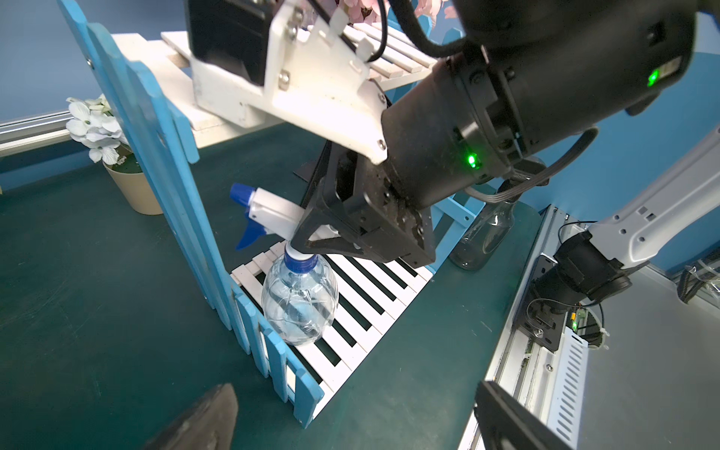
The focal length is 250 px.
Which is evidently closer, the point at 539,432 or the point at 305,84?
the point at 539,432

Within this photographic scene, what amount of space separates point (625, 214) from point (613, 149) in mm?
266

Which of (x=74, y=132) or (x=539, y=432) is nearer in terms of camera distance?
(x=539, y=432)

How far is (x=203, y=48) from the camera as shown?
0.10 meters

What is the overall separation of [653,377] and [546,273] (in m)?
0.21

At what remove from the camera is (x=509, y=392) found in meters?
0.33

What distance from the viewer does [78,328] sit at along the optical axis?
28.4 cm

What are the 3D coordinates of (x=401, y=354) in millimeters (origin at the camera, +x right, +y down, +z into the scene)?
(60, 152, 337)

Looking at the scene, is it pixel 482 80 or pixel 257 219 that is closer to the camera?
pixel 482 80

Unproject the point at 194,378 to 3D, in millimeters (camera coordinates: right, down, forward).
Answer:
(-179, 150, 278)

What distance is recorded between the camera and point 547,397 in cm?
34.0

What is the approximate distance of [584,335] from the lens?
15.95 inches

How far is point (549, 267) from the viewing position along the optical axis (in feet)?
1.51

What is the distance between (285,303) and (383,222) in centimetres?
16.2

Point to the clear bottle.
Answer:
(297, 308)

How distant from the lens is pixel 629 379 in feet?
1.25

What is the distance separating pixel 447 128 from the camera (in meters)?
0.12

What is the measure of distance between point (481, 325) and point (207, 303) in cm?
39.0
